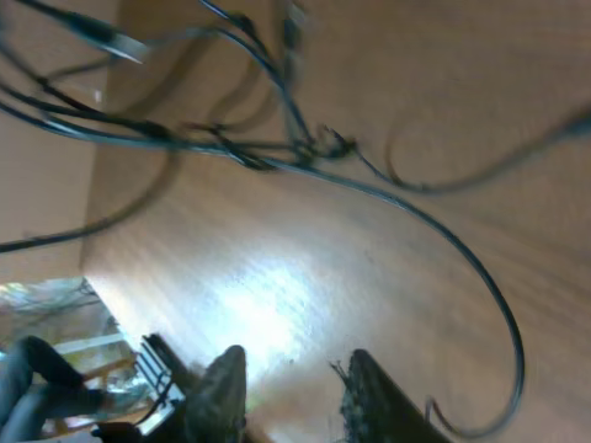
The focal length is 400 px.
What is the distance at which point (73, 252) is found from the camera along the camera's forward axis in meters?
0.875

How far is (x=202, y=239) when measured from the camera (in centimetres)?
55.8

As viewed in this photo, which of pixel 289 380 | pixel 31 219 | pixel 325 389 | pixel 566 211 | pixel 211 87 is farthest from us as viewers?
pixel 31 219

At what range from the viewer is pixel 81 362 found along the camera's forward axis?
2530 millimetres

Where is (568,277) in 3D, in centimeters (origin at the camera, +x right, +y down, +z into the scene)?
(18.1, 3.7, 26.1)

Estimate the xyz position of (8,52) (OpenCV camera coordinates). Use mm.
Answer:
(-487, -287, 676)

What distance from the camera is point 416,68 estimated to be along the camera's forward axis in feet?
1.106

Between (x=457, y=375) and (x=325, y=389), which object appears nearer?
(x=457, y=375)

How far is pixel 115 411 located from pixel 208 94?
1.646 metres

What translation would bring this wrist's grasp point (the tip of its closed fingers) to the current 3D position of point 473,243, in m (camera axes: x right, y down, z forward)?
(0.135, -0.018, 0.209)

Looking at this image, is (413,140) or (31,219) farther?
(31,219)

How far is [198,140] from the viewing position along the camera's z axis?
56.6 centimetres

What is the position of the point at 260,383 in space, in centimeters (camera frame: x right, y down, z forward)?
(-4.1, 19.2, 47.4)

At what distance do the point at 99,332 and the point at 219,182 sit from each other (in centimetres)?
257.7

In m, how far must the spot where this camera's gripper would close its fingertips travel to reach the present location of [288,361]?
0.367

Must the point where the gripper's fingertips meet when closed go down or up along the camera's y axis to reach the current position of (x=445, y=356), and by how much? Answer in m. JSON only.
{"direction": "down", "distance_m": 0.074}

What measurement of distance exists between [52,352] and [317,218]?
1.769 meters

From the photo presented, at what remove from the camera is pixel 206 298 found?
1.812 feet

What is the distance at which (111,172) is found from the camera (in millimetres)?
772

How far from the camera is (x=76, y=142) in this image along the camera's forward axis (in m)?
0.799

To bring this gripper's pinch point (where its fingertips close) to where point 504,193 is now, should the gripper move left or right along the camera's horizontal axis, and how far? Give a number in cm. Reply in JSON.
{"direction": "right", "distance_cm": 15.2}

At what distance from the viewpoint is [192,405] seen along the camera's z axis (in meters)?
0.065

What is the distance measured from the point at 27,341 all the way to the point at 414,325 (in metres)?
1.868

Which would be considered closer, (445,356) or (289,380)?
(445,356)

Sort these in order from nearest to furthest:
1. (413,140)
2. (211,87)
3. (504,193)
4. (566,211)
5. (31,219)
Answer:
(566,211) → (504,193) → (413,140) → (211,87) → (31,219)

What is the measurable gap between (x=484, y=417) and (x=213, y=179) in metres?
0.406

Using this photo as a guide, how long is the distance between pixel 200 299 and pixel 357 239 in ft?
0.924
